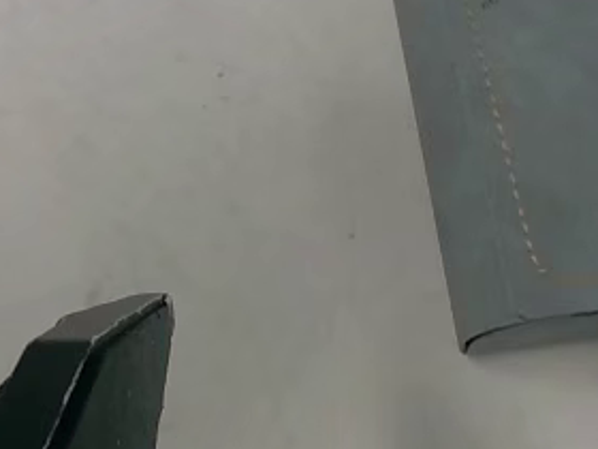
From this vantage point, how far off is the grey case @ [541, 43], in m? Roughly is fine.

Close to 0.18 m.

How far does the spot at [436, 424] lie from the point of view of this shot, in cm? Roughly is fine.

Looks like 17 cm.

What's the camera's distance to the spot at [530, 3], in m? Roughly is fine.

0.19 m, roughly.

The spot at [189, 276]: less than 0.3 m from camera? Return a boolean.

true

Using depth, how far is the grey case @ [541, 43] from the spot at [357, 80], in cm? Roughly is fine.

Roughly 4 cm.

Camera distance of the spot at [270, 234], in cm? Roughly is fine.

I'd say 18 cm.

